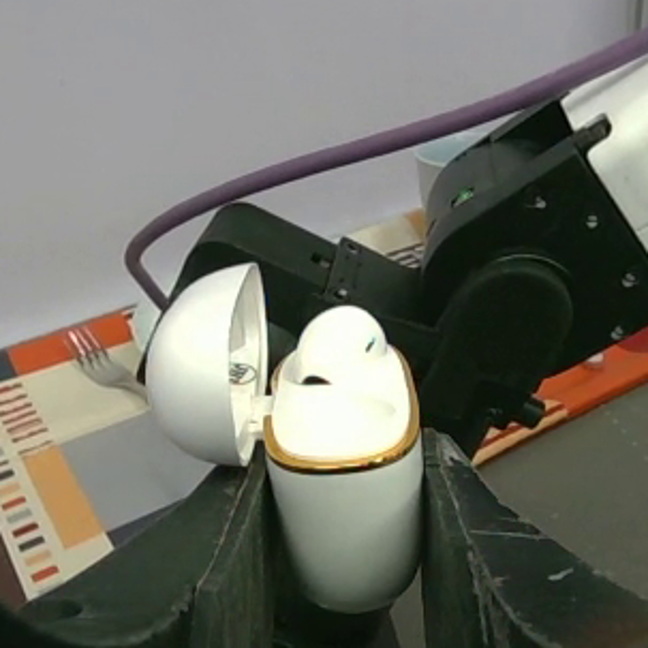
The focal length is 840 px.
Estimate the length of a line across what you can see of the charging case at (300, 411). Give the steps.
True size ≈ 5.3 cm
Opposite edges: (191, 287), (418, 545)
Size in the image = sqrt((418 - 191)^2 + (545 - 287)^2) = 344 px
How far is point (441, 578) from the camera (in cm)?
10.1
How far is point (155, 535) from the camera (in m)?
0.098
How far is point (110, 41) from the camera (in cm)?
65.5
